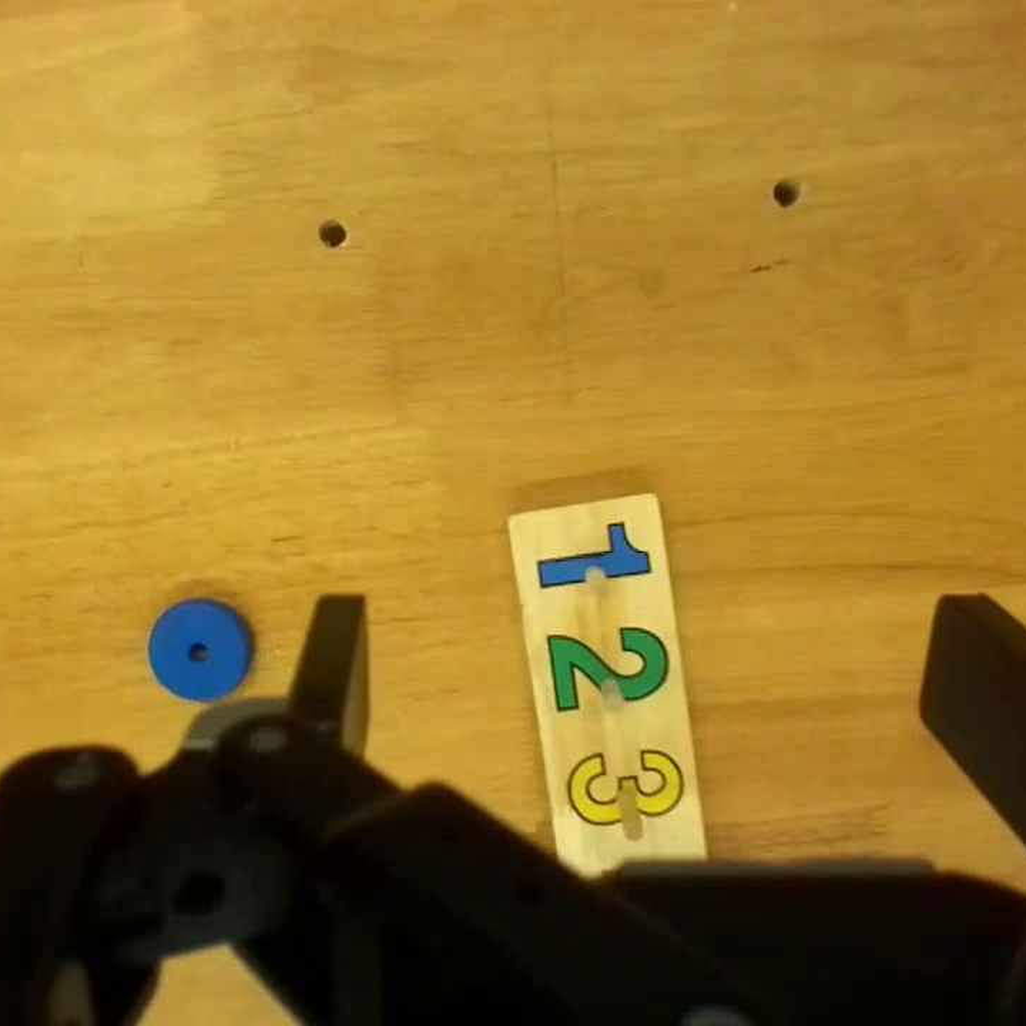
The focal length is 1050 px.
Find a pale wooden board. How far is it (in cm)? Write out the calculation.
Pixel: (613, 743)
Edges: (532, 696), (683, 674)
Apparent size = sqrt((683 - 532)^2 + (696 - 674)^2) = 153 px
Physical size: about 5.5 cm
Depth = focal length * physical size / apparent size = 1050 * 5.5 / 153 = 37.7 cm
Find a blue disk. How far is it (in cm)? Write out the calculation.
Pixel: (201, 643)
Edges: (148, 650), (252, 650)
Apparent size = 252 - 148 = 104 px
Physical size: about 4.0 cm
Depth = focal length * physical size / apparent size = 1050 * 4.0 / 104 = 40.4 cm
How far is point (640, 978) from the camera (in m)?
0.07
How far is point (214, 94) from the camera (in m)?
0.37
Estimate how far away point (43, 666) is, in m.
0.40
